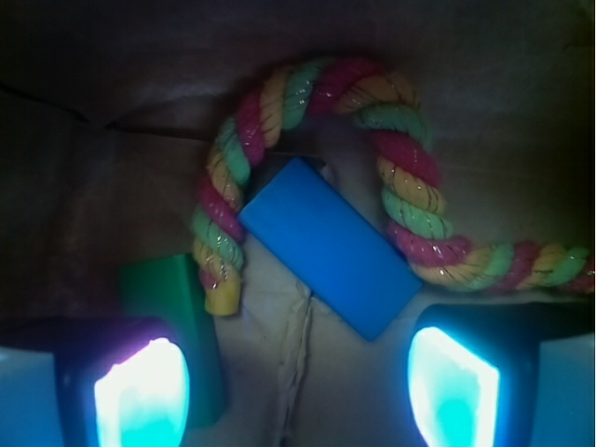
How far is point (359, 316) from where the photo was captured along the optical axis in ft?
0.34

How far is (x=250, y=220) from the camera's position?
0.10 meters

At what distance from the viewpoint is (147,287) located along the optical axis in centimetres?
11.3

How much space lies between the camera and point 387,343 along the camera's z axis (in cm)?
11.6

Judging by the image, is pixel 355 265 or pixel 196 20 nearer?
pixel 196 20

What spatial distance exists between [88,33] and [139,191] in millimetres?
67

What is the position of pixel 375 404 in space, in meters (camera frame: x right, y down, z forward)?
(0.035, 0.068, 0.114)

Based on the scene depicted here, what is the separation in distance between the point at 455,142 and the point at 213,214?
9.3 cm

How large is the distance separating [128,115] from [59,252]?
0.06 metres

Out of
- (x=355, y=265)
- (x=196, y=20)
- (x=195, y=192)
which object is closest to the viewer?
(x=196, y=20)

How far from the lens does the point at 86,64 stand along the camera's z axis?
0.266 feet

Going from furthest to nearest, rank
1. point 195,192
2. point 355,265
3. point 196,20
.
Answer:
point 195,192
point 355,265
point 196,20

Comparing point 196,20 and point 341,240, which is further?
point 341,240

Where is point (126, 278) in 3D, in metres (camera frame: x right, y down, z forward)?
(-0.060, 0.020, 0.115)

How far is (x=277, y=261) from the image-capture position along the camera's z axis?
122mm

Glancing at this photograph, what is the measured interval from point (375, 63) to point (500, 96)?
47mm

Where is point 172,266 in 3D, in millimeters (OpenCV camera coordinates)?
(-40, 15, 112)

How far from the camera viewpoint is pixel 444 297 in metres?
0.12

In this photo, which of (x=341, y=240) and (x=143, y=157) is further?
(x=143, y=157)

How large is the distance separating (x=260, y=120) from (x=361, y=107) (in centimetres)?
3.2

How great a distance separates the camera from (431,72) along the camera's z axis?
0.09 meters

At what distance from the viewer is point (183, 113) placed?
0.12 metres

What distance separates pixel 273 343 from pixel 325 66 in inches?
3.88
